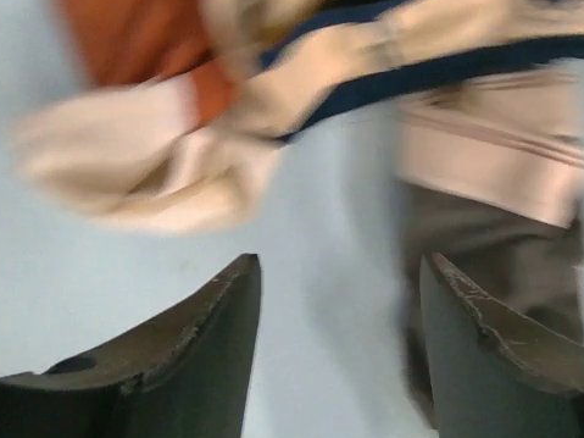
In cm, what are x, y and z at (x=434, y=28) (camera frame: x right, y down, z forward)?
(6.9, -9.1, 24.3)

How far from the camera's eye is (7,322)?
1.014ft

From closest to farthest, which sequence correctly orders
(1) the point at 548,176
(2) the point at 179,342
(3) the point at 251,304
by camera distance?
1. (2) the point at 179,342
2. (3) the point at 251,304
3. (1) the point at 548,176

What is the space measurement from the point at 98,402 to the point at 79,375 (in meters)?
0.019

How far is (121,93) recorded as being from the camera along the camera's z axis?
0.240m

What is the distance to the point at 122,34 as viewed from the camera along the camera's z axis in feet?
0.819

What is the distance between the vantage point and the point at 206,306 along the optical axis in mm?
105

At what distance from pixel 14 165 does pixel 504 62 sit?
0.253 metres

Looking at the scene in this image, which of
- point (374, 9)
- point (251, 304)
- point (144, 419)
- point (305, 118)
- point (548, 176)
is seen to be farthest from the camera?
point (305, 118)

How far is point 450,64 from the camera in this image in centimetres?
24.8

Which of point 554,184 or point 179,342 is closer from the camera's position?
point 179,342

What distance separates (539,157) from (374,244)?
9.8 cm

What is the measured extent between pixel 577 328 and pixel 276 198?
7.34 inches

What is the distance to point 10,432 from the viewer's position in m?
0.046

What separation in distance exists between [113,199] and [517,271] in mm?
201

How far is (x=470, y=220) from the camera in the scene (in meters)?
0.256

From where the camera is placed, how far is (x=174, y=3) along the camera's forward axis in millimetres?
241

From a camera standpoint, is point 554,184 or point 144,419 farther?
point 554,184

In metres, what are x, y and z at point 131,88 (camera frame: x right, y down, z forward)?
(-0.072, -0.059, 0.244)

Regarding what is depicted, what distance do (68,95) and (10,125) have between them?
34mm

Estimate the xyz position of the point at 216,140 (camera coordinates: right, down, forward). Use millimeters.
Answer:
(-35, -37, 252)

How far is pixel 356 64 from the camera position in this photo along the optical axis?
0.844ft

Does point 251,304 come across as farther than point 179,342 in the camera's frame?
Yes
